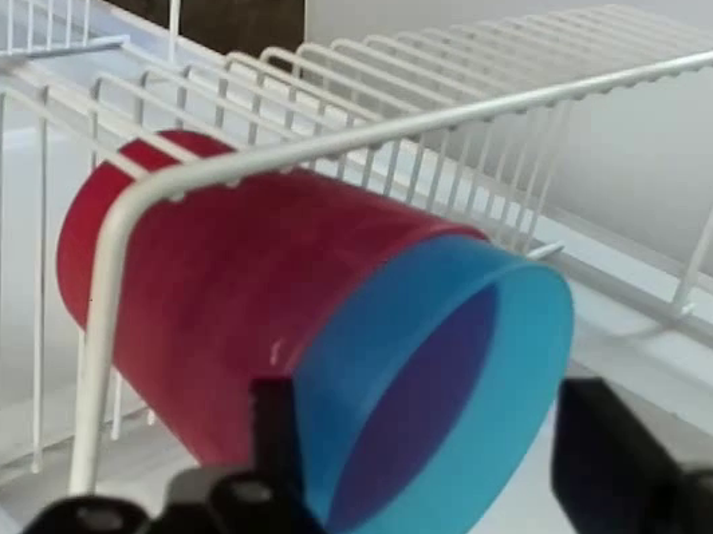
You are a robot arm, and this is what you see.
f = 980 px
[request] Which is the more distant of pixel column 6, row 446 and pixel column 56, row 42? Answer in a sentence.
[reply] From the camera's viewpoint, the farther of pixel column 6, row 446 and pixel column 56, row 42 is pixel column 56, row 42.
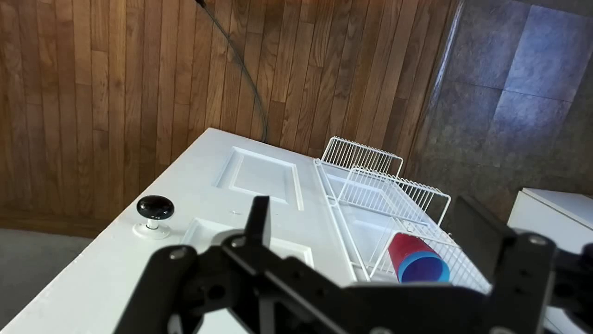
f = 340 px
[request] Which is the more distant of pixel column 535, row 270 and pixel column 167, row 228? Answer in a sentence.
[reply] From the camera's viewpoint, the farther of pixel column 535, row 270 and pixel column 167, row 228 is pixel column 167, row 228.
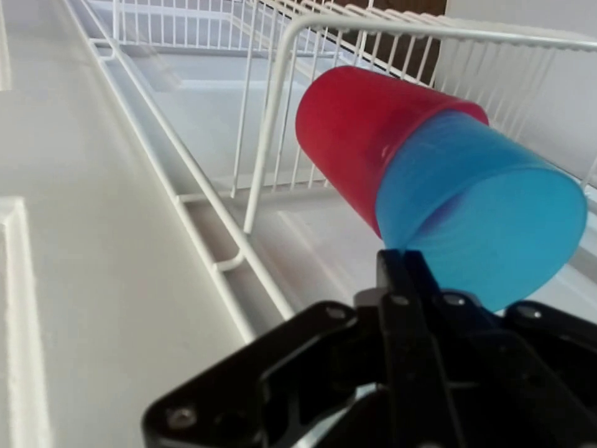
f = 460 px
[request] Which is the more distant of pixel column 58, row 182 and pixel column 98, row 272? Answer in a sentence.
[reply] From the camera's viewpoint, the farther of pixel column 58, row 182 and pixel column 98, row 272 is pixel column 58, row 182.
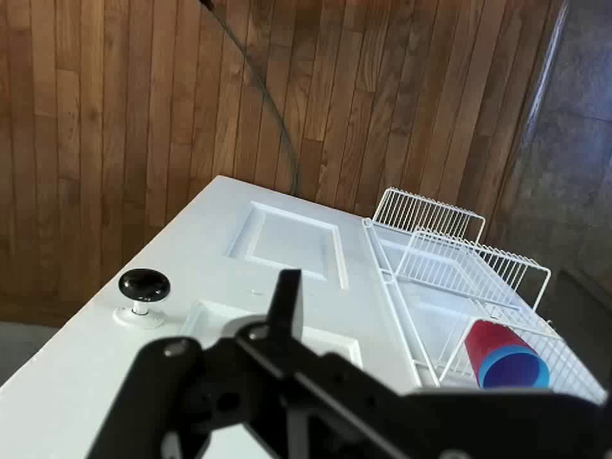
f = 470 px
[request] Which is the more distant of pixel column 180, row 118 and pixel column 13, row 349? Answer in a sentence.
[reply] From the camera's viewpoint, the farther of pixel column 180, row 118 and pixel column 13, row 349 is pixel column 13, row 349.
